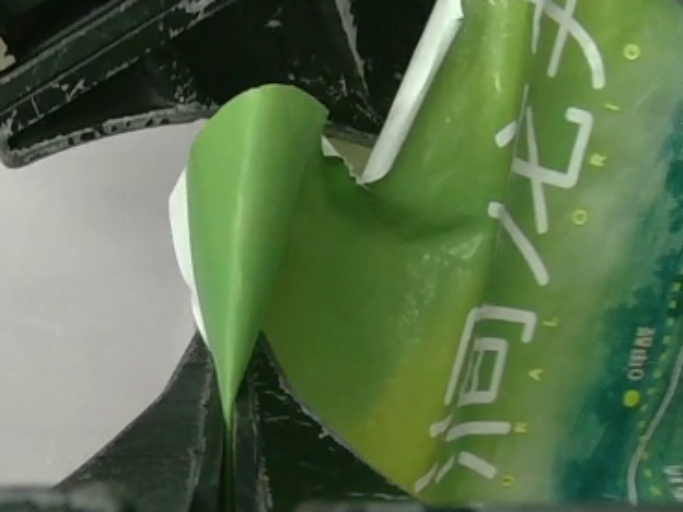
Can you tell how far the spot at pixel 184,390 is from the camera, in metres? 0.110 metres
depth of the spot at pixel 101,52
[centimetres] 14.9 centimetres
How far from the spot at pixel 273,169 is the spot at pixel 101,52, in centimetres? 5.2 centimetres
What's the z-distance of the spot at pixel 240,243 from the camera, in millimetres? 113 millimetres
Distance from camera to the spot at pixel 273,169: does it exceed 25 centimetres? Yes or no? no
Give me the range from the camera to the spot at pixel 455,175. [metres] 0.173 metres
